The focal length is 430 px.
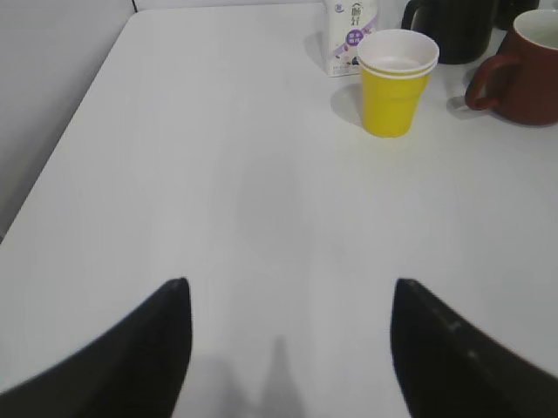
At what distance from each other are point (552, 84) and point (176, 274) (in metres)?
0.368

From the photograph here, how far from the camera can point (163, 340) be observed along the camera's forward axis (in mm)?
95

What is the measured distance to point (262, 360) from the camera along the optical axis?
0.288 meters

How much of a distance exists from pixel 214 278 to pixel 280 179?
0.381 ft

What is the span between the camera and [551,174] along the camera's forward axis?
38.4 centimetres

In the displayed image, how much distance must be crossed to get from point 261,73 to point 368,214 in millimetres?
248

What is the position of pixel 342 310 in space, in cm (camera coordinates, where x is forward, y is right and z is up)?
(30.9, 4.6, -8.3)

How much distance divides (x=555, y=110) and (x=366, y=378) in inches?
12.27

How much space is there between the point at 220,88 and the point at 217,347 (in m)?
0.315

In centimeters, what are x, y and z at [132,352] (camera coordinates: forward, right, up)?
(8.1, -2.7, -3.0)

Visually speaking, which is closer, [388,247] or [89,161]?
[388,247]

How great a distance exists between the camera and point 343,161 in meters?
0.412

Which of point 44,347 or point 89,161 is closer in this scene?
point 44,347

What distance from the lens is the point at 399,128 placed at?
425 mm

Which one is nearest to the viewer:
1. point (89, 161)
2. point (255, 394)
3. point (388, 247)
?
point (255, 394)

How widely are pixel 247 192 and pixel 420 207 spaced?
0.501 feet

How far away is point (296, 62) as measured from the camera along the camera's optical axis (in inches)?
21.16

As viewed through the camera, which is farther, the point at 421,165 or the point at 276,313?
the point at 421,165

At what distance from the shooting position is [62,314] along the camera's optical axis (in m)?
0.322

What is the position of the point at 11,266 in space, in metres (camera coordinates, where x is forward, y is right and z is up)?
(0.355, -0.219, -0.059)

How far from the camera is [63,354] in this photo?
300mm

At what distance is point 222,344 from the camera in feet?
0.978

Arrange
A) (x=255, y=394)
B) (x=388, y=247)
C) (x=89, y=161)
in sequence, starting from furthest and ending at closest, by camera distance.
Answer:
1. (x=89, y=161)
2. (x=388, y=247)
3. (x=255, y=394)
